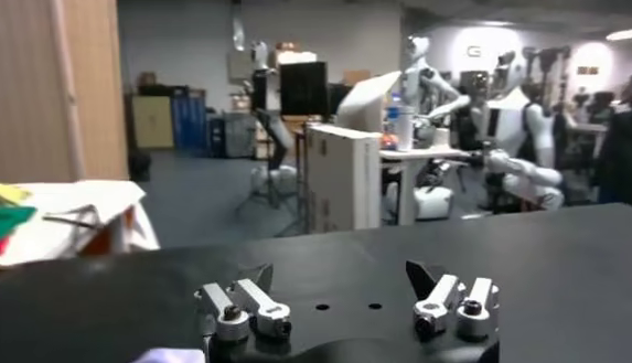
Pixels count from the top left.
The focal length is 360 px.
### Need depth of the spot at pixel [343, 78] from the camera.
Approximately 22.3 ft

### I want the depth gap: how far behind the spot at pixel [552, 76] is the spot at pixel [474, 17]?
Approximately 12.7 ft

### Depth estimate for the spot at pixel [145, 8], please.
Approximately 22.4 ft

